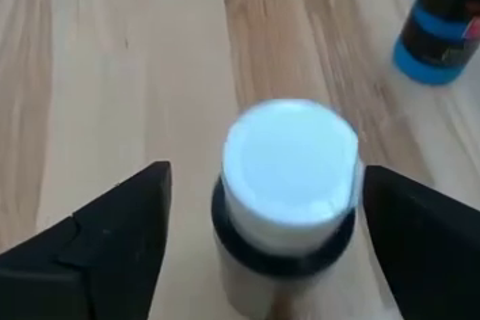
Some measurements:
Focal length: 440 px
Q: Tell me the distance from the camera to the white cap at (292, 170). Measure in millimetres. Digits only.
A: 83
Q: Jaw opening for the white cap at (292, 170)? Measure in millimetres. Digits only.
A: 26
